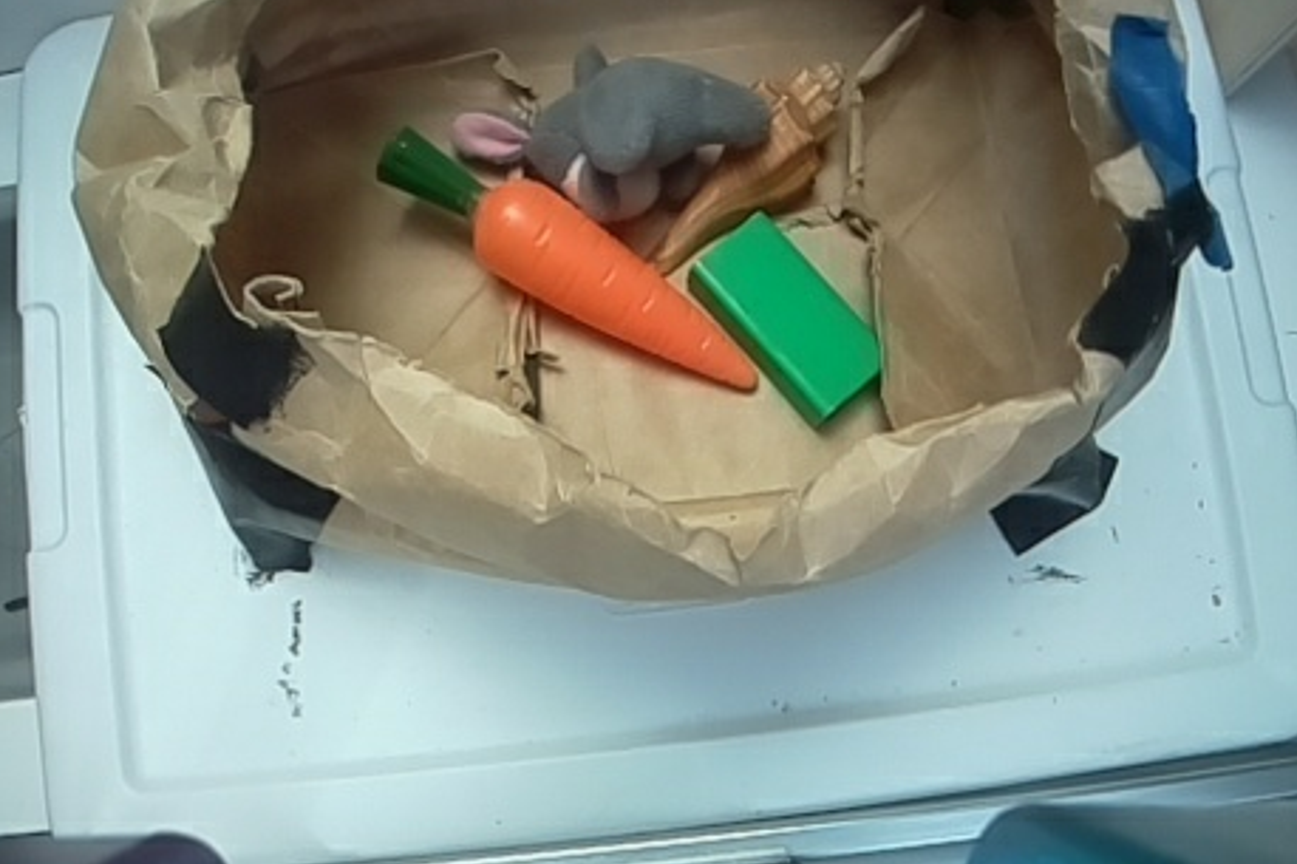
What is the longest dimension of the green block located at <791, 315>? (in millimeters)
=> 62 millimeters or so.
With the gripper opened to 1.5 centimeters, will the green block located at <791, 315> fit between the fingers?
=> no
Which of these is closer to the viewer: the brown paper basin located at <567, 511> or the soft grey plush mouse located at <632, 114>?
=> The brown paper basin is closer.
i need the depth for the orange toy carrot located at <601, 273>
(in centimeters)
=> About 26.9 centimeters.
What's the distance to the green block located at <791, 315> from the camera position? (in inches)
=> I'd say 10.8 inches.
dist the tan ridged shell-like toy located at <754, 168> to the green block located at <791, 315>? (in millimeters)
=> My estimate is 46 millimeters.
